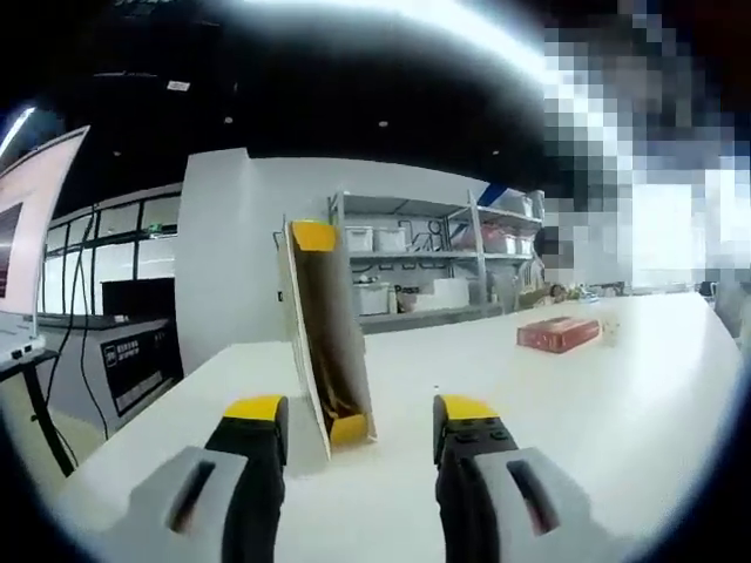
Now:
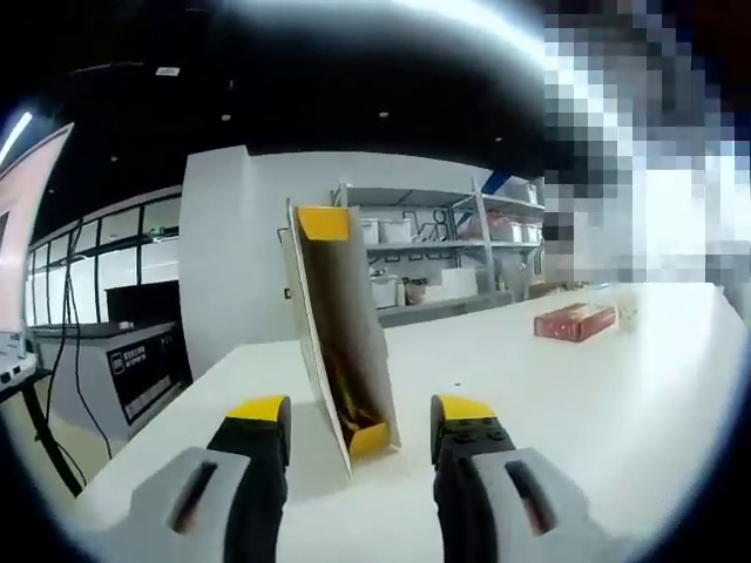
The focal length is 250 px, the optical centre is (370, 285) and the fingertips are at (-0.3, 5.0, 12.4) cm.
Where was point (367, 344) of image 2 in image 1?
[349, 343]
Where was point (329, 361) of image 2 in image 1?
[315, 359]
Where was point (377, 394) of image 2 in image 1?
[356, 388]
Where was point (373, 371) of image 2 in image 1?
[354, 367]
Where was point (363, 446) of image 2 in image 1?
[342, 434]
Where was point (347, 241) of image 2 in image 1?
[335, 252]
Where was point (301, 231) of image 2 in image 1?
[294, 242]
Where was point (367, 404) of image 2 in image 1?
[348, 396]
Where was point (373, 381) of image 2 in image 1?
[354, 376]
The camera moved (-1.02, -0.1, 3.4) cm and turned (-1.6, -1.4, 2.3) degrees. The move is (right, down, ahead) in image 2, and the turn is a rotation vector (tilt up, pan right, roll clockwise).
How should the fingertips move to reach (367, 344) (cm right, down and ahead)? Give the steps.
Match in image 1: (349, 343)
Lens distortion: small
Without the rotation = (349, 343) rotated by (1.6, 1.4, -2.3) degrees = (357, 336)
Disparity in x = 357 - 367 = -10 px
Pixels from centre = 357 - 370 = -13 px
Depth = (focal length * move right - pixels from centre * move ahead) / disparity = (250 * (-1.02) - (-13) * 3.4) / (-10) = (-255 - (-44.2)) / (-10) = -210.8 / (-10) = 21.1 cm
Right of the camera = (x - centre x) * depth / focal length = (367 - 370) * 21.1 / 250 = -0.3 cm
Down from the camera = (y - centre y) * depth / focal length = (344 - 285) * 21.1 / 250 = 5.0 cm
From the fingertips = (right, down, depth) - fingertips = (-0.3, 5.0, 21.1) - (-0.3, 5.0, 12.4) = (0.0, 0.0, 8.7) cm
Between the fingers? no
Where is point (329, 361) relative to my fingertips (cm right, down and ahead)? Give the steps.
Match in image 1: (315, 359)
Lens distortion: small
Without the rotation = (315, 359) rotated by (1.6, 1.4, -2.3) degrees = (325, 353)
Disparity in y = 353 - 361 = -8 px, too small to triangulate
Depth by eye: about 24.2 cm
Right of the camera: about -4.2 cm
Down from the camera: about 7.7 cm
From the fingertips = (right, down, depth) - fingertips = (-4.2, 7.7, 24.2) - (-0.3, 5.0, 12.4) = (-3.9, 2.7, 11.8) cm
Between the fingers? no
